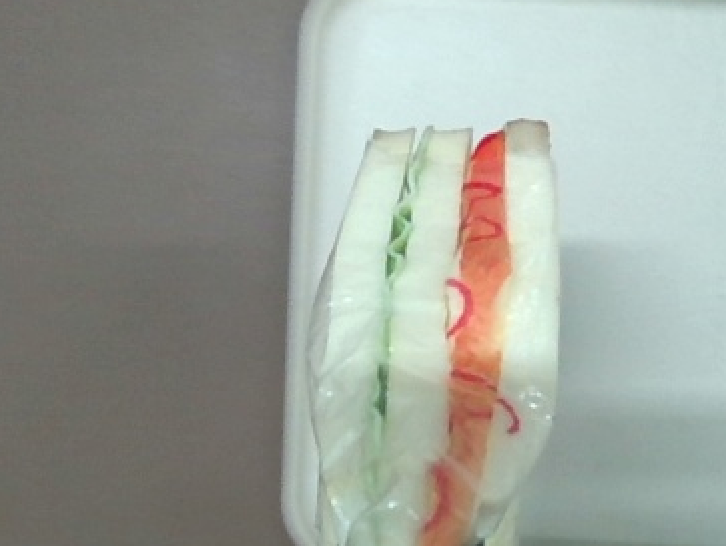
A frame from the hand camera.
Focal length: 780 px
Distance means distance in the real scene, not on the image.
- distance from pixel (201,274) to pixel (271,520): 11.8 centimetres
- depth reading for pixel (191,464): 37.1 centimetres
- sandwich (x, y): (442,356)
